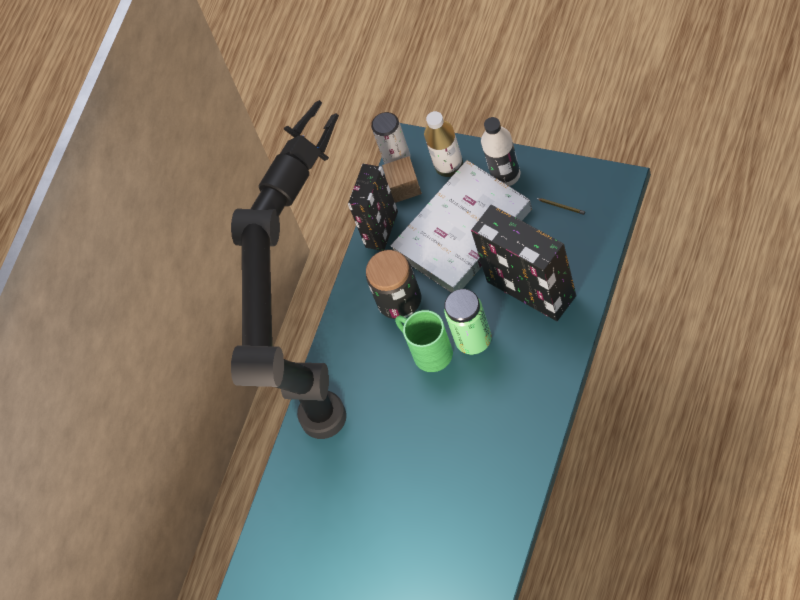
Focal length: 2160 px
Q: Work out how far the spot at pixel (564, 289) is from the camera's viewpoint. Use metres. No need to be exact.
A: The camera is separated from the spot at pixel (564, 289) by 3.9 metres.
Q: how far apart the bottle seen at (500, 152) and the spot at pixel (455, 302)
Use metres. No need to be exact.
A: Straight-line distance, the bottle seen at (500, 152) to the spot at pixel (455, 302): 0.3 metres.
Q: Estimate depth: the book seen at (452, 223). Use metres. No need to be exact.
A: Relative to the camera, the book seen at (452, 223) sits at a depth of 4.0 metres.
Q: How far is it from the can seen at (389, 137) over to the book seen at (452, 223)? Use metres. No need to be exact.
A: The distance from the can seen at (389, 137) to the book seen at (452, 223) is 0.2 metres.
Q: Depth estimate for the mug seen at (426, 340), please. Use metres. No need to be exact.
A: The camera's distance to the mug seen at (426, 340) comes out to 4.0 metres.
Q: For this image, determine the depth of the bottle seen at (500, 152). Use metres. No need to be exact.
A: The range from the camera to the bottle seen at (500, 152) is 4.0 metres.
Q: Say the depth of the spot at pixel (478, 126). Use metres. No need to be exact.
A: The spot at pixel (478, 126) is at a depth of 5.0 metres.
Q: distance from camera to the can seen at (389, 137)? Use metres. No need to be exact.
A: The range from the camera to the can seen at (389, 137) is 4.1 metres.
